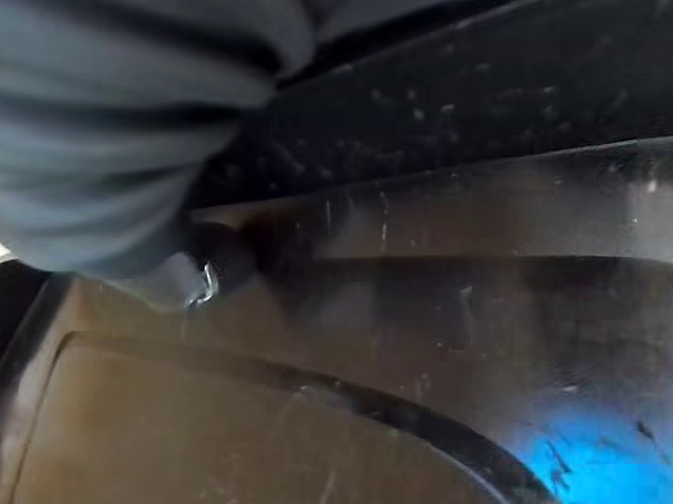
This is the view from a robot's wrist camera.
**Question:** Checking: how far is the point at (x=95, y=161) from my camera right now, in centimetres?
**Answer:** Approximately 7.0 cm.

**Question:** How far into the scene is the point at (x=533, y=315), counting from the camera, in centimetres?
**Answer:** Roughly 8.5 cm.

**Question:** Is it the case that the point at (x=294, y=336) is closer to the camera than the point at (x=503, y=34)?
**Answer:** No

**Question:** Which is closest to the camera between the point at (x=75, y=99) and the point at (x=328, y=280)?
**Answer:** Looks like the point at (x=75, y=99).

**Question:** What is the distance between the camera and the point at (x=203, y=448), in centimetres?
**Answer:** 11.5 cm, roughly.

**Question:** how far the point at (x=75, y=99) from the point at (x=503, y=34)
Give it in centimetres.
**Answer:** I get 7.1 cm.

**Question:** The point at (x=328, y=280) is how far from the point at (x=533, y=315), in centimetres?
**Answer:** Close to 5.1 cm.

